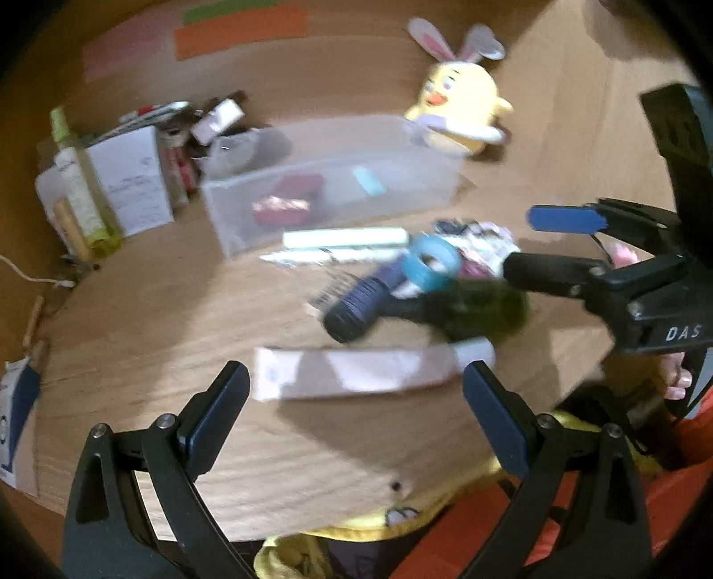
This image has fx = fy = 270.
[request] Which is the closer of the two, the spot at pixel x=540, y=127 or the spot at pixel x=406, y=397? Answer in a sentence.
[reply] Weighing the spot at pixel x=540, y=127 against the spot at pixel x=406, y=397 for camera distance, the nearer is the spot at pixel x=406, y=397.
[request] Give me the depth of the spot at pixel x=279, y=128. Answer in a sentence.
[reply] From where the picture was taken, the spot at pixel x=279, y=128 is about 29.7 centimeters away.
[request] What distance is the spot at pixel x=361, y=86 from the camera at? Answer in a sentence.
[reply] In this image, the depth of the spot at pixel x=361, y=86 is roughly 38.9 centimeters.
[request] The spot at pixel x=219, y=92 vs the spot at pixel x=541, y=238, which is nearer the lens? Answer in a sentence.
[reply] For the spot at pixel x=219, y=92 versus the spot at pixel x=541, y=238, closer to the camera is the spot at pixel x=541, y=238.
[request] I'd like the distance from the camera to the spot at pixel x=452, y=210. Answer in a sentence.
[reply] In this image, the depth of the spot at pixel x=452, y=210 is roughly 29.2 centimeters.
